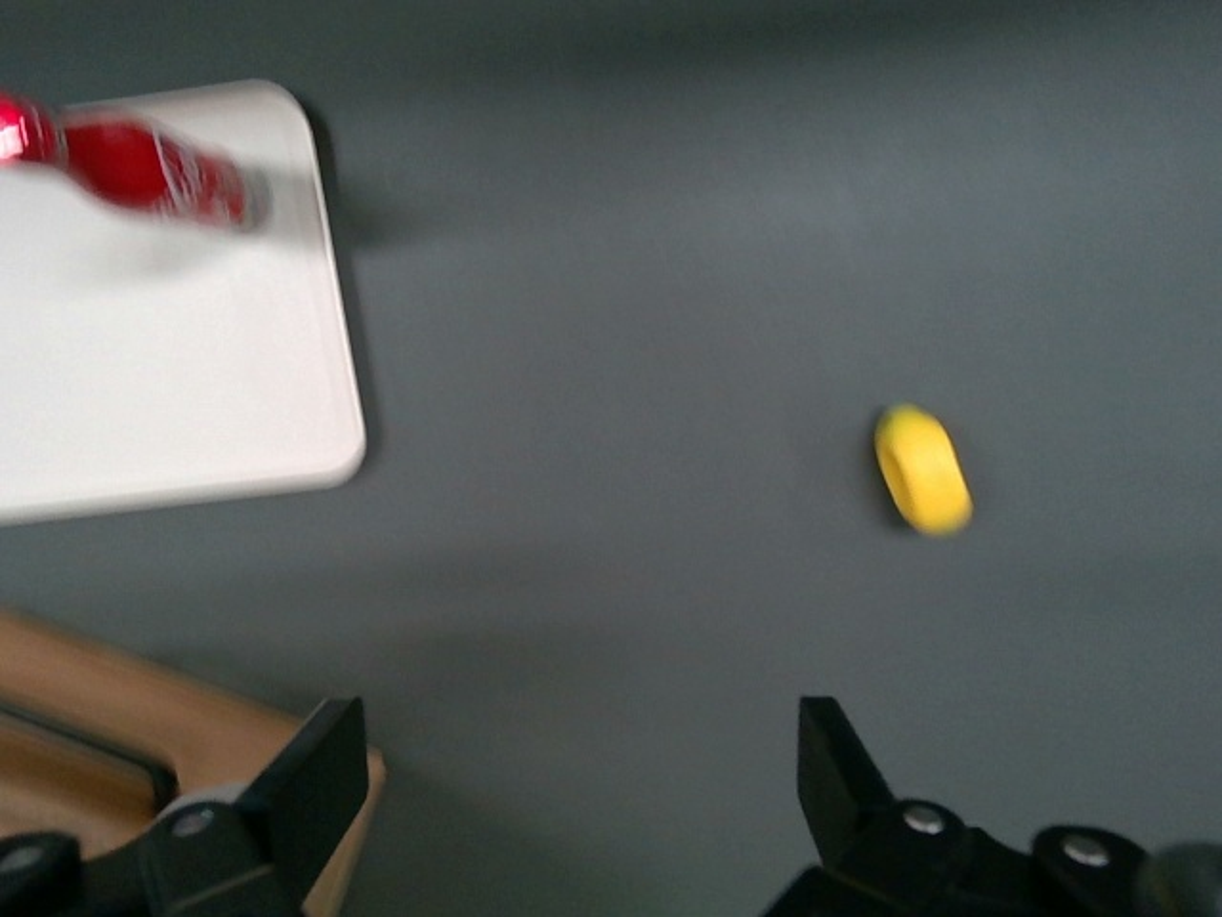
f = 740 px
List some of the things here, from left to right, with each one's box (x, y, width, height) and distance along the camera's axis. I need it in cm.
red bottle: [0, 94, 263, 135]; 39.3 cm
white tray: [0, 82, 365, 441]; 52.6 cm
brown wooden box: [0, 611, 386, 306]; 49.5 cm

